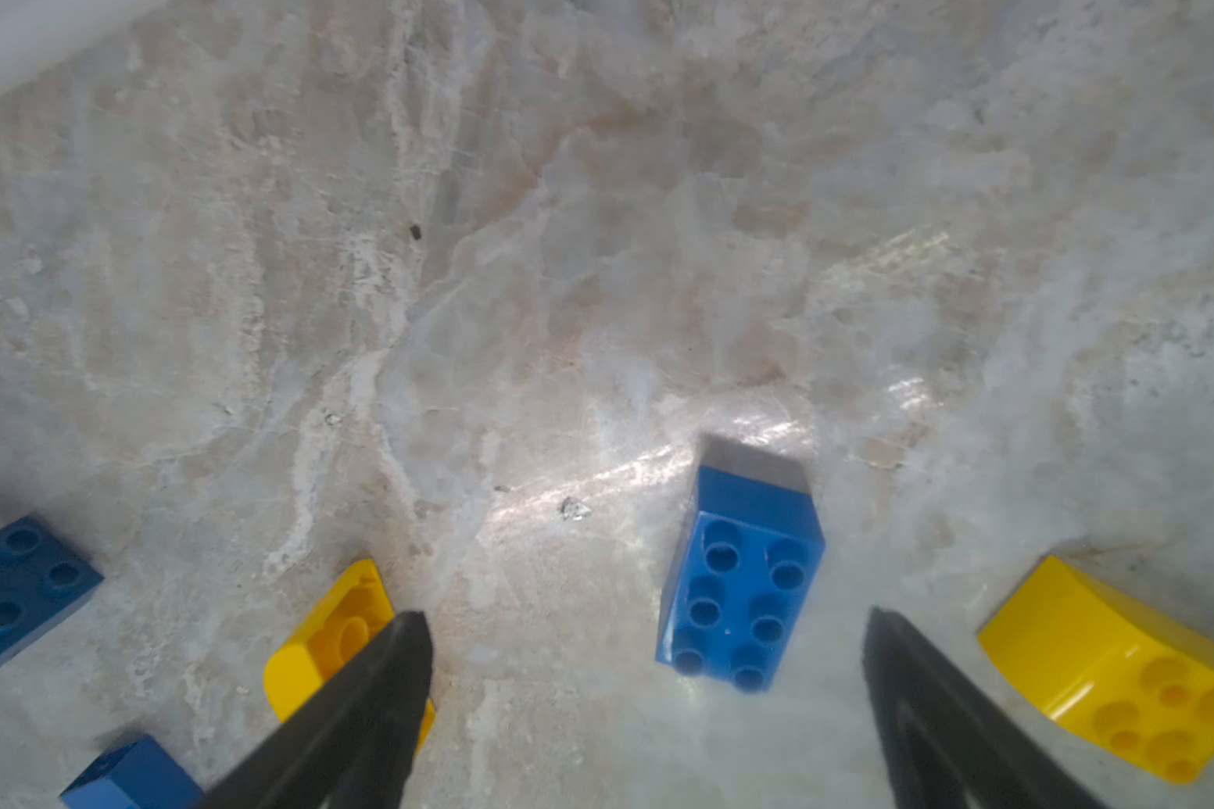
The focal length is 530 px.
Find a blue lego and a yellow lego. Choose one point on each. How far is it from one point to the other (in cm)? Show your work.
Blue lego: at (752, 542), depth ≈ 13.0 cm
Yellow lego: at (1127, 678), depth ≈ 12.9 cm
Difference in the image plane ≈ 9.8 cm
Depth difference = 13.0 − 12.9 = 0.1 cm
Distance = √(difference in the image plane² + depth difference²) = √(9.8² + 0.1²) = 9.8 cm
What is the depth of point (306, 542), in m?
0.169
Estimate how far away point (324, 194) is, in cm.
13.3
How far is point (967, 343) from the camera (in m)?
0.127
